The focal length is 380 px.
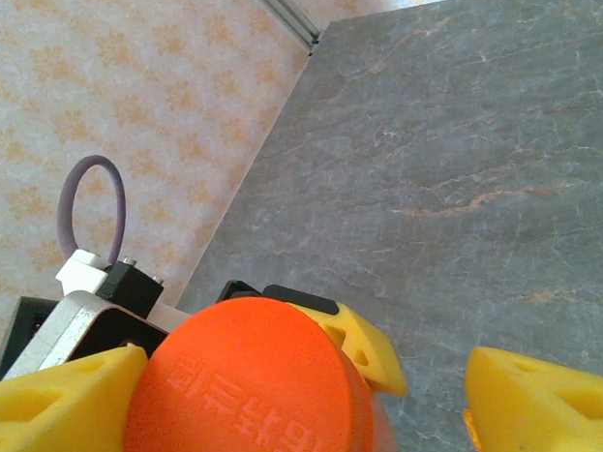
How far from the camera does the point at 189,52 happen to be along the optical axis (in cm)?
68.7

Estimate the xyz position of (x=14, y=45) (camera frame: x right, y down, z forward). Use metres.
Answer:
(-0.416, -0.261, 0.548)

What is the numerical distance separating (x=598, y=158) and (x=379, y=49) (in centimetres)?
37.5

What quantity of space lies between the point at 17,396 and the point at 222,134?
737 mm

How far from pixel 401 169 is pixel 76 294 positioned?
0.404m

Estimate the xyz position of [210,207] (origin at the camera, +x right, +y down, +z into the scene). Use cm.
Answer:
(-19.1, -3.9, 79.7)

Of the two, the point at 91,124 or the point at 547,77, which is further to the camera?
the point at 91,124

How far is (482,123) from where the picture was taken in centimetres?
41.6

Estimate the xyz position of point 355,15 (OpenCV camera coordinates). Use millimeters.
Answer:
(99, -382, 680)

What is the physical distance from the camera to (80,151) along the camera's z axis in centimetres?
63.3

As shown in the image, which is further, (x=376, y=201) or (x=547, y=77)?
(x=376, y=201)

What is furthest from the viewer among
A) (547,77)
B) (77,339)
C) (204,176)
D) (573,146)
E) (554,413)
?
(204,176)

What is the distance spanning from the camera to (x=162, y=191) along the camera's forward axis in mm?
731

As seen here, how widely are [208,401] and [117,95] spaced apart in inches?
26.98

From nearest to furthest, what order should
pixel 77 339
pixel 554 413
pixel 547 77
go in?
1. pixel 554 413
2. pixel 77 339
3. pixel 547 77

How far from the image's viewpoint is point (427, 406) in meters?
0.344

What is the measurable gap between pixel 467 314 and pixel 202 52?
633 mm

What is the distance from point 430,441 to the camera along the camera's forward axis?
331 millimetres

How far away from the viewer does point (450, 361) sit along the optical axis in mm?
345

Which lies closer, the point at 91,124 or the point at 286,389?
the point at 286,389

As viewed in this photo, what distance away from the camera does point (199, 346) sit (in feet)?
0.281

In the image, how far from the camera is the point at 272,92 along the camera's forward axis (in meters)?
0.803

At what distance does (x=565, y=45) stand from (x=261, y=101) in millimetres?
551
